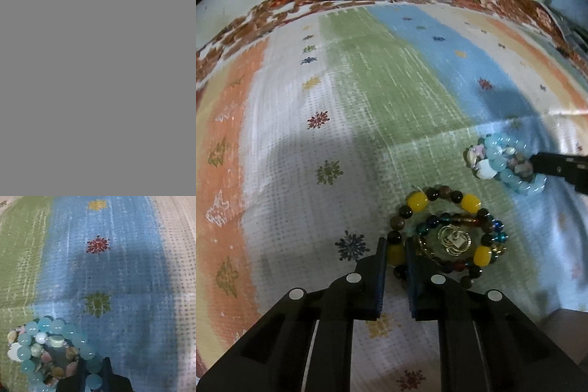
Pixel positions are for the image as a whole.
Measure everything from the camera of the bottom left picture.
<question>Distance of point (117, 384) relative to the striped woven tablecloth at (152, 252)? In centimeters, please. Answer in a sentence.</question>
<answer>The segment joining the striped woven tablecloth at (152, 252) and point (117, 384) has a length of 11.1 cm.</answer>
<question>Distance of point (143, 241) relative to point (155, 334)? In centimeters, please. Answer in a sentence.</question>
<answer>The segment joining point (155, 334) and point (143, 241) has a length of 8.4 cm.</answer>
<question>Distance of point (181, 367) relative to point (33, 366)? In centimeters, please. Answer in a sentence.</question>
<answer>The segment joining point (33, 366) and point (181, 367) has a length of 11.2 cm.</answer>
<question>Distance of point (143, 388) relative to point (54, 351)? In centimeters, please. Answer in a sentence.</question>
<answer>The segment joining point (54, 351) and point (143, 388) has a length of 7.2 cm.</answer>
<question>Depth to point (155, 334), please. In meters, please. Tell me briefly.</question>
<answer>Point (155, 334) appears at a camera distance of 0.116 m.</answer>
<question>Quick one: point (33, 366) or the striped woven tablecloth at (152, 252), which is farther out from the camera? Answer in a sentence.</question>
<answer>Between the striped woven tablecloth at (152, 252) and point (33, 366), the more distant from the lens is the striped woven tablecloth at (152, 252).</answer>
